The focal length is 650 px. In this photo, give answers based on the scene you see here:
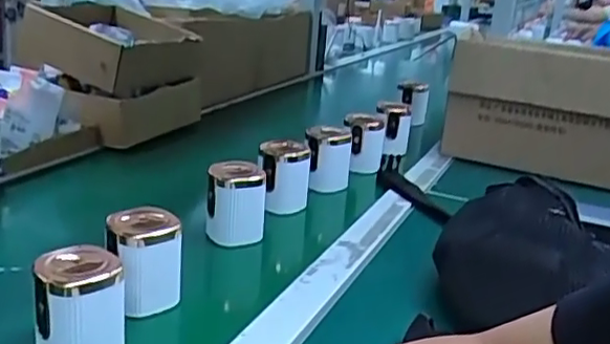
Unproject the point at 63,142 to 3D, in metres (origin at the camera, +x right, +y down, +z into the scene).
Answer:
(-0.315, -0.039, 0.854)

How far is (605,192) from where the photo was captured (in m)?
0.94

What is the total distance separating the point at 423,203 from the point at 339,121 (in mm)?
1066

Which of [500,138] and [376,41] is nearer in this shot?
[500,138]

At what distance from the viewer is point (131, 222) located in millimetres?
525

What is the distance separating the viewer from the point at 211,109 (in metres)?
1.16

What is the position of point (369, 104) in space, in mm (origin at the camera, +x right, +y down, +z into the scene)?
(218, -228, 2211)

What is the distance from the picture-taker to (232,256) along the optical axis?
0.66 meters

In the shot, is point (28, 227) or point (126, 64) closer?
point (28, 227)

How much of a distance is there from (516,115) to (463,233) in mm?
443

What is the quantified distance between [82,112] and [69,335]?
50.4cm

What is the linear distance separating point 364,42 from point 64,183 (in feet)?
4.97

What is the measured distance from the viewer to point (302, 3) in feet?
5.08

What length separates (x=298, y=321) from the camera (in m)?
0.53

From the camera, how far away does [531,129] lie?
960 mm

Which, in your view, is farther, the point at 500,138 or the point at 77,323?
the point at 500,138

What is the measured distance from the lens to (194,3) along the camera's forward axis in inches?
47.54

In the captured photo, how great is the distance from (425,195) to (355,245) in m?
0.22

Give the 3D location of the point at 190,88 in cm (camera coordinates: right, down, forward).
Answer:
(-18.0, -13.0, 102.4)

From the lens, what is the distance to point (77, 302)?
427mm

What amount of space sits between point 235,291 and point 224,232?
0.259 ft

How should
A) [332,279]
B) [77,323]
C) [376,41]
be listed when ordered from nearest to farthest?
[77,323] < [332,279] < [376,41]

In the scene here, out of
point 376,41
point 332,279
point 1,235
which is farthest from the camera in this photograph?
point 376,41
